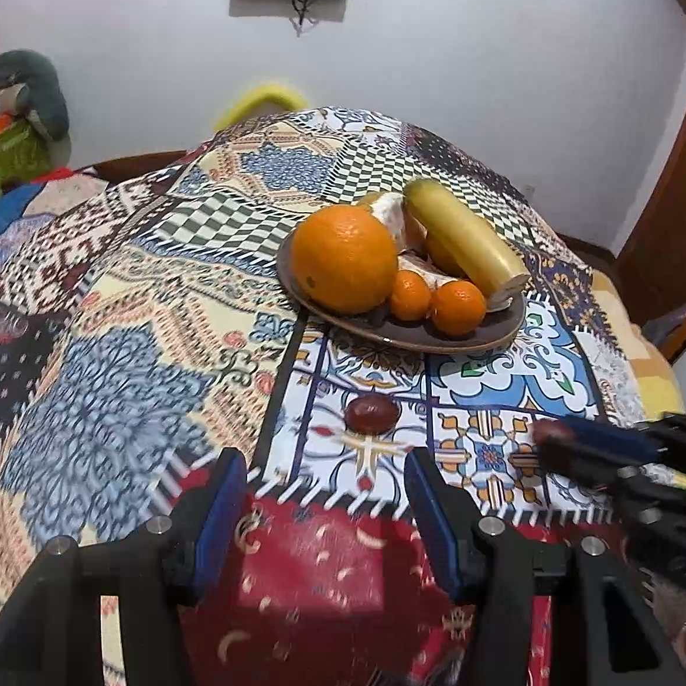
the large orange at <344, 255> width estimate ... 6 centimeters.
camera depth of the patchwork cloth at <145, 339> ... 19 centimeters.
real distance the large orange at <344, 255> to the patchwork cloth at <145, 339> ... 12 centimeters.
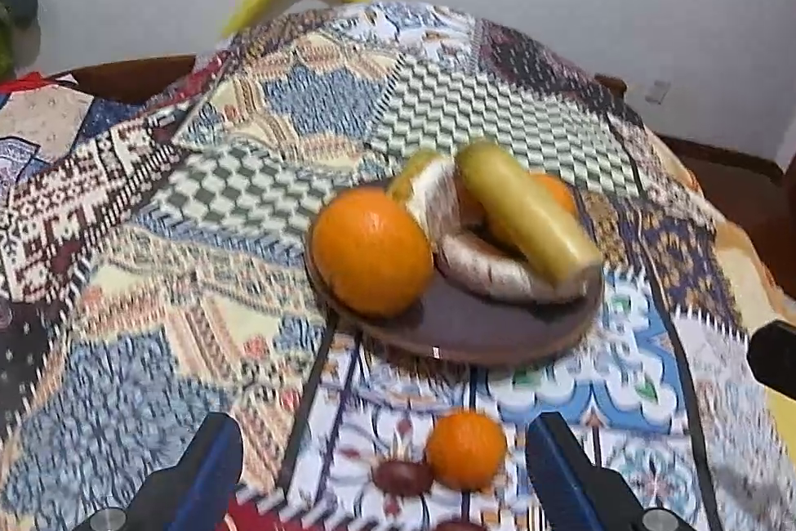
camera depth of the large orange at <369, 249> ... 24 centimeters.
real distance the dark round plate at <451, 323> to the large orange at <369, 249> ... 8 centimeters.
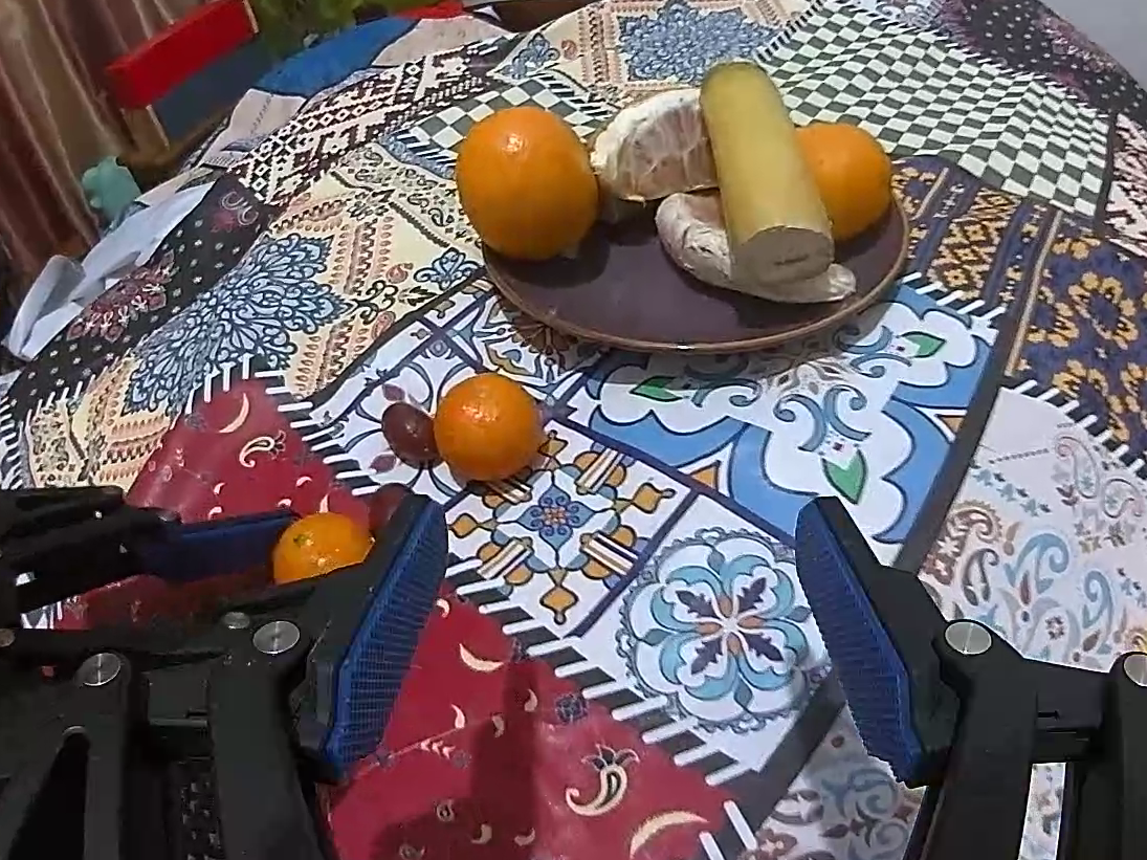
camera depth of the brown plate at <621, 292> ... 27 centimeters.
real distance the brown plate at <621, 292> to the patchwork bedspread at <615, 802> ... 20 centimeters.
